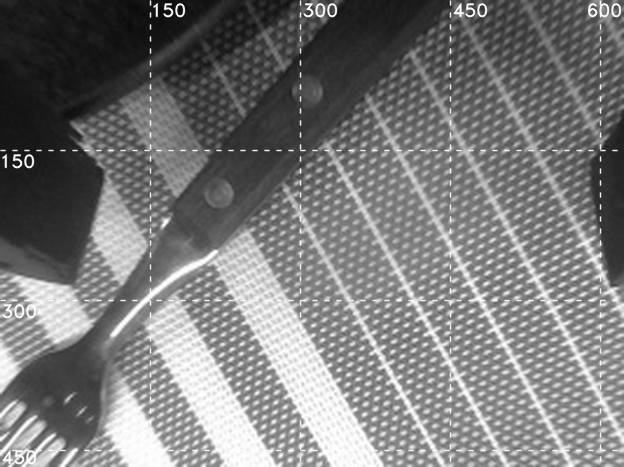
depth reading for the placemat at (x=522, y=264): 103 mm
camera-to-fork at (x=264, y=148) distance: 89 mm
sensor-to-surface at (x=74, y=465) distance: 133 mm
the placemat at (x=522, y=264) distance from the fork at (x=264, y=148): 58 mm
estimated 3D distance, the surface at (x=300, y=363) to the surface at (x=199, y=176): 49 mm
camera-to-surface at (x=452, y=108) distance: 102 mm
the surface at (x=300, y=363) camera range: 116 mm
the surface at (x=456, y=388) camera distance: 109 mm
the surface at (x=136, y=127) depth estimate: 118 mm
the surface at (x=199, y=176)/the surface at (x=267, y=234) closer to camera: the surface at (x=199, y=176)
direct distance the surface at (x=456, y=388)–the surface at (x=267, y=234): 54 mm
